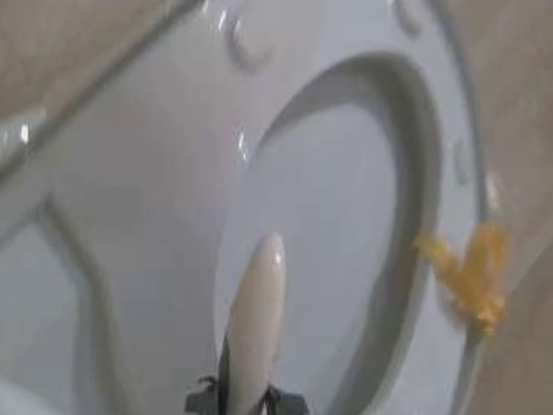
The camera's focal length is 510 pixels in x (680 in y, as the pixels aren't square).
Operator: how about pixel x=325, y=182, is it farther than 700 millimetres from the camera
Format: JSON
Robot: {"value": false}
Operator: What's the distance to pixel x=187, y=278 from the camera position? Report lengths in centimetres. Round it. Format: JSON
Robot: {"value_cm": 34}
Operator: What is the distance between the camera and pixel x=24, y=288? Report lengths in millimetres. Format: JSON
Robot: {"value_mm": 318}
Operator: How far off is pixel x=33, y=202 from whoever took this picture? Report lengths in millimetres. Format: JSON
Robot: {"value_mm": 310}
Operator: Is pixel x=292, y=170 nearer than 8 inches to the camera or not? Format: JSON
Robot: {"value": false}
